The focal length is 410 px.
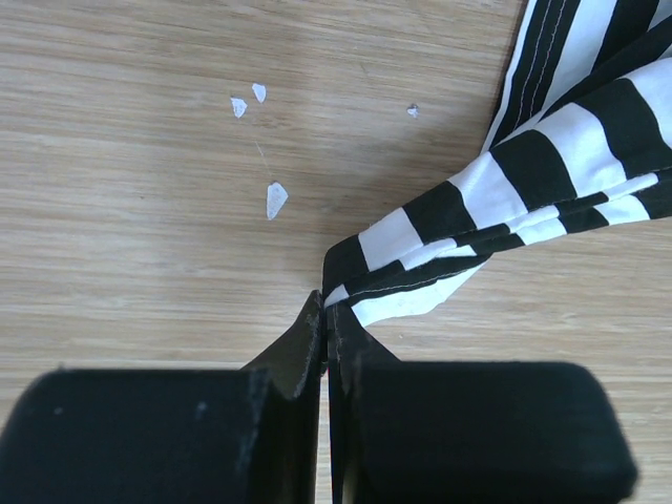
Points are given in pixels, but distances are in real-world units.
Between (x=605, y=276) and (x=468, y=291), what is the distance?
0.078 m

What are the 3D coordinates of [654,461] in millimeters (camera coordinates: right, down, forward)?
(213, 139, 274)

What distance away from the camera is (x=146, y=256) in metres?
0.182

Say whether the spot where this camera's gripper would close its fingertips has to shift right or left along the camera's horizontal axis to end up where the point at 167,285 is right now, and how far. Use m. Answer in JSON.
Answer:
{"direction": "left", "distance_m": 0.074}

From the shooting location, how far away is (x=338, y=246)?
15.9 cm

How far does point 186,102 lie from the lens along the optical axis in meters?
0.165

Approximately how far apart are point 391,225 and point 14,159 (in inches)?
5.96

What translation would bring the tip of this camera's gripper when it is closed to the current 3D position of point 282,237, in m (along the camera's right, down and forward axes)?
(-0.021, -0.026, 0.039)

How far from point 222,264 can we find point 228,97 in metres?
0.072

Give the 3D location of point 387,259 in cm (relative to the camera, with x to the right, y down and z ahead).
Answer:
(1.8, 0.2, 14.3)

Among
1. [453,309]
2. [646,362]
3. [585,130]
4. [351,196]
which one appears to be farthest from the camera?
[646,362]

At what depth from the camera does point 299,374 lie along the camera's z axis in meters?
0.079

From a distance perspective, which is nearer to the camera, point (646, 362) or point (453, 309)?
point (453, 309)

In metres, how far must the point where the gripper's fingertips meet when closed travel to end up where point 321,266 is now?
0.048

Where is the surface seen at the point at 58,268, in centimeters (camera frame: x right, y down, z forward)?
(-12.2, 0.6, 17.8)

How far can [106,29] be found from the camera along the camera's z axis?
15.3 centimetres

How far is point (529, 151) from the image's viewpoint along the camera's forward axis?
0.142m

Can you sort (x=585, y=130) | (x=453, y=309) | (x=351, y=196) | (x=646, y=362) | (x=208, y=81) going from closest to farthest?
(x=585, y=130)
(x=208, y=81)
(x=351, y=196)
(x=453, y=309)
(x=646, y=362)

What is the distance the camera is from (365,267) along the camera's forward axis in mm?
146

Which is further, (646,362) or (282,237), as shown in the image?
(646,362)

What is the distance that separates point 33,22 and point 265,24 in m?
0.084

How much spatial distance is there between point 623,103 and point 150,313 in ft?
0.687

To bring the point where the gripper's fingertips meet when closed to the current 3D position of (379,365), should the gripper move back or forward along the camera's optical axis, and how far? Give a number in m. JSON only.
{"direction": "back", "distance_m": 0.114}

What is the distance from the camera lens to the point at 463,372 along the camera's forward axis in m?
0.035

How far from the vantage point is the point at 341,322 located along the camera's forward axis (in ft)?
0.372
